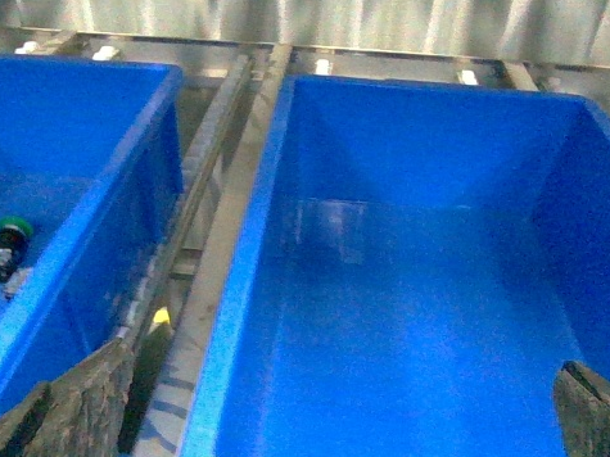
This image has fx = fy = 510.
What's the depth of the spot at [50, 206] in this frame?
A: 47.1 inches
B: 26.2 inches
B
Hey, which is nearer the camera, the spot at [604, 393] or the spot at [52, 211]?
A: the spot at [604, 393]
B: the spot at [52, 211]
A
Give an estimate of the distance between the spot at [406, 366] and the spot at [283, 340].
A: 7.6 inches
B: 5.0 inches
B
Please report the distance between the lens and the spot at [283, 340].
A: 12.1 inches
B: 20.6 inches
B
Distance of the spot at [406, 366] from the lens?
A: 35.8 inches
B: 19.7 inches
B
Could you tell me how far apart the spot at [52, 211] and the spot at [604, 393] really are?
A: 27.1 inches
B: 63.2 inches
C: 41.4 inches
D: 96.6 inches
A
